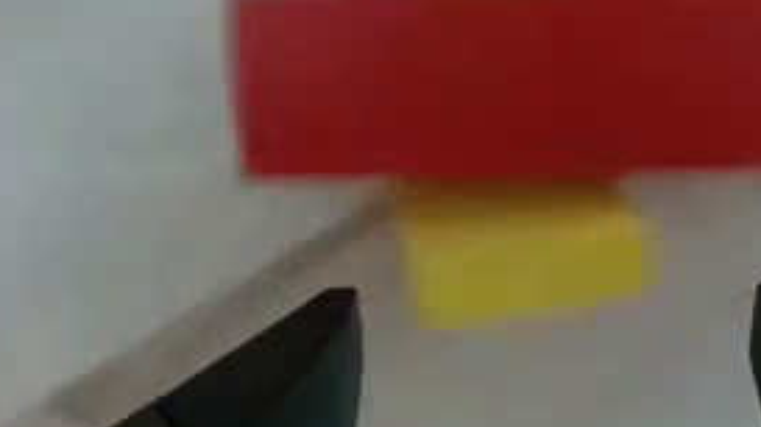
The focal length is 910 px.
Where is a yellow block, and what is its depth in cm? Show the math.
Position in the image: (522, 249)
Edge pixels: (408, 255), (645, 255)
Span in the image = 645 − 408 = 237 px
Actual span ≈ 2.9 cm
Distance from the camera = focal length × actual span / span in the image = 910 × 2.9 / 237 = 11.1 cm
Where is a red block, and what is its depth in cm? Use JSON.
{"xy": [547, 76], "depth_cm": 10.5}
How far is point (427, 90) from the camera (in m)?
0.106
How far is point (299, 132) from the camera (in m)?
0.108
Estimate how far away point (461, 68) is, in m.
0.105
